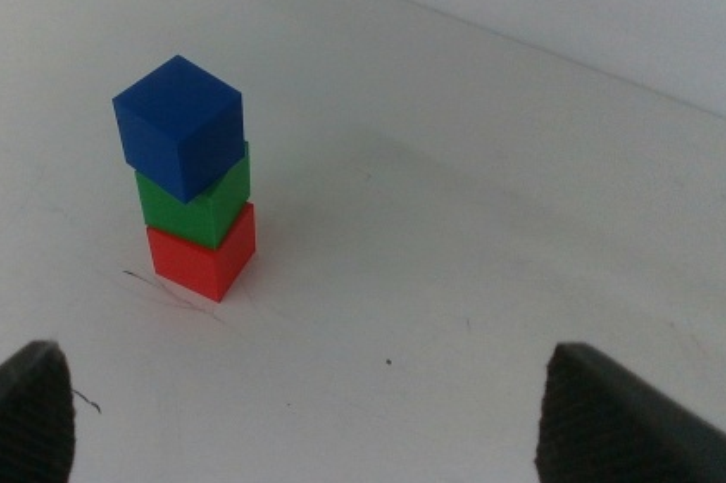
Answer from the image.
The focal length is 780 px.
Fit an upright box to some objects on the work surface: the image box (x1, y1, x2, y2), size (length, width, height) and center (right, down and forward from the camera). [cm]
1. red cube: [147, 204, 255, 302]; [6.7, 3.5, 5.0]; [-10.0, 1.5, 49.7] cm

